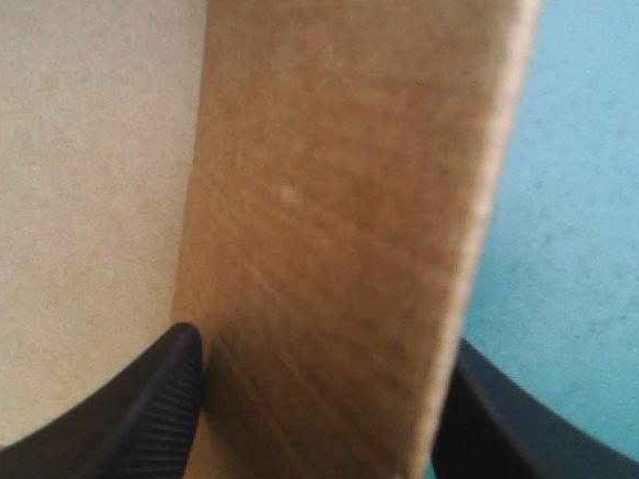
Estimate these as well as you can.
Prompt: Give me the range from the camera to the spot at pixel (66, 6). [cm] Format: JSON
Response: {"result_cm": 17.1}

Prompt: What's the camera's distance to the spot at pixel (186, 62)? [cm] Format: JSON
Response: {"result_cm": 17.1}

Prompt: What's the distance from my viewpoint to the spot at pixel (597, 457)? [cm] Format: JSON
Response: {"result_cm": 7.5}

Prompt: Can you tell how far the spot at pixel (159, 299) is from the camera? [cm] Format: JSON
Response: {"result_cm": 18.6}

Prompt: the camera and the spot at pixel (544, 275) less than 30 centimeters apart? Format: JSON
Response: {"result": true}

Prompt: The spot at pixel (193, 174) — depth? [cm] Format: JSON
Response: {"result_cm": 16.8}

